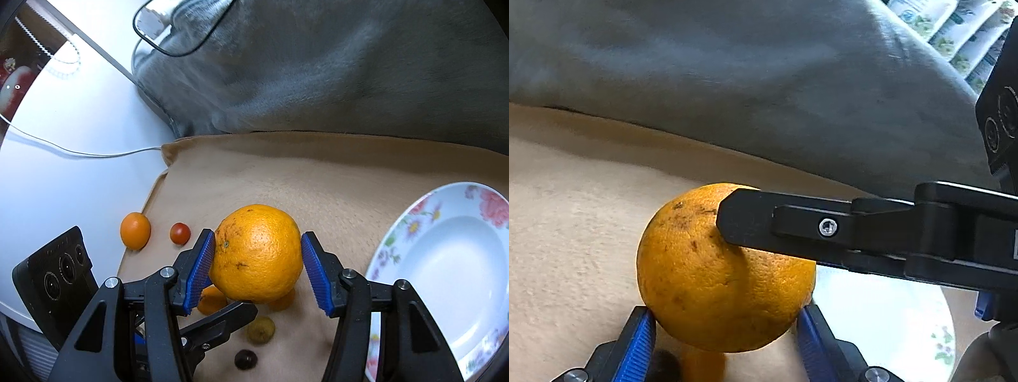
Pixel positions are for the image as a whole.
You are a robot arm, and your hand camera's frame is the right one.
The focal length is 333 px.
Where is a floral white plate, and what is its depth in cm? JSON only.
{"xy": [943, 342], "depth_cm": 23.9}
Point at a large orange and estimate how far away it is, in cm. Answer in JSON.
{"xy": [716, 279], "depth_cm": 10.9}
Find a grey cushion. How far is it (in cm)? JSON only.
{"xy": [625, 1], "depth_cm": 16.8}
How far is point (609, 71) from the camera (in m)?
0.19
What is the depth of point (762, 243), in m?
0.10
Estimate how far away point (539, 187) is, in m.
0.19
